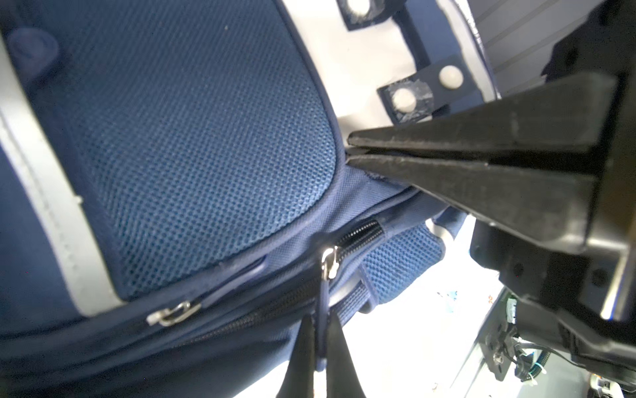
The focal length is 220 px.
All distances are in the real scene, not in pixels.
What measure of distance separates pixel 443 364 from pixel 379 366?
4.29 inches

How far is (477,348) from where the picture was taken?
0.316 meters

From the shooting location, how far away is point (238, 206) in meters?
0.082

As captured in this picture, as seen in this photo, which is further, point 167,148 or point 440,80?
point 440,80

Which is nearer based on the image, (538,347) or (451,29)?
(451,29)

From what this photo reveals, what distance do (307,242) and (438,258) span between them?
0.300ft

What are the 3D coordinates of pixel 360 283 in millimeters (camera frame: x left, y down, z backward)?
(-24, 45, -125)

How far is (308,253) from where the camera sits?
10.6cm

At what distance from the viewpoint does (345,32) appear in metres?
0.129

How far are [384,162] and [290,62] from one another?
0.202ft

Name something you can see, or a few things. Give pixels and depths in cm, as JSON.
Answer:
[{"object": "metal zip slider", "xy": [329, 264], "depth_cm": 10.4}]

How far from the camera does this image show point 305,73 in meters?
0.106

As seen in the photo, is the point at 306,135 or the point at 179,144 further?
the point at 306,135

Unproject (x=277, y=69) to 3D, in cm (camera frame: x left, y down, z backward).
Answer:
(1.8, -5.5, -10.1)

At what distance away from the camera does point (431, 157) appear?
0.305 feet

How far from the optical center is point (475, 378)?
0.998ft

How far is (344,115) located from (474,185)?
0.066 meters

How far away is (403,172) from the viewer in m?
0.093
